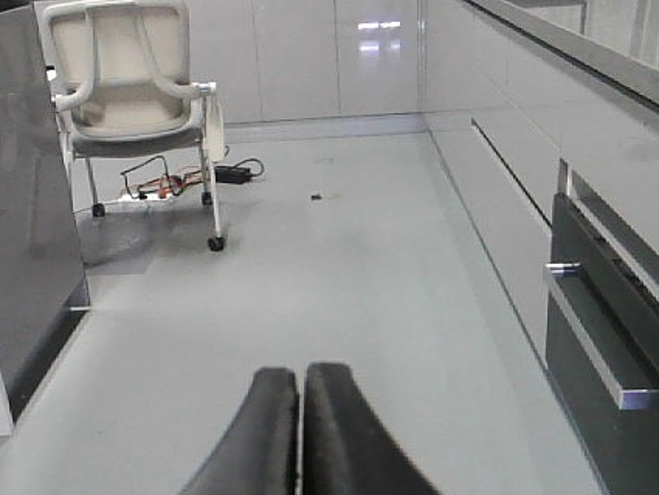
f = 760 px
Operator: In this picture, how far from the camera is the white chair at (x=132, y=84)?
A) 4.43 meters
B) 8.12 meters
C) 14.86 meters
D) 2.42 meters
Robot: D)
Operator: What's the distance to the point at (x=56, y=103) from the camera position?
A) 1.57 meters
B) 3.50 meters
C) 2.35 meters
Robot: C)
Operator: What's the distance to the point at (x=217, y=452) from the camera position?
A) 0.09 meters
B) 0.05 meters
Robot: A)
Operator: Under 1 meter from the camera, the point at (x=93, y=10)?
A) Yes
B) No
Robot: B)
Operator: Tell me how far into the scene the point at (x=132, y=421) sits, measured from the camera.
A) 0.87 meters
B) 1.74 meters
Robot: B)
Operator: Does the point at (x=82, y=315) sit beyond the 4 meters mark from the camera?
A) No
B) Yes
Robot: A)
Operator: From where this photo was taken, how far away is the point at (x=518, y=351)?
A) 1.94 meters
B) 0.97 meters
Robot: A)
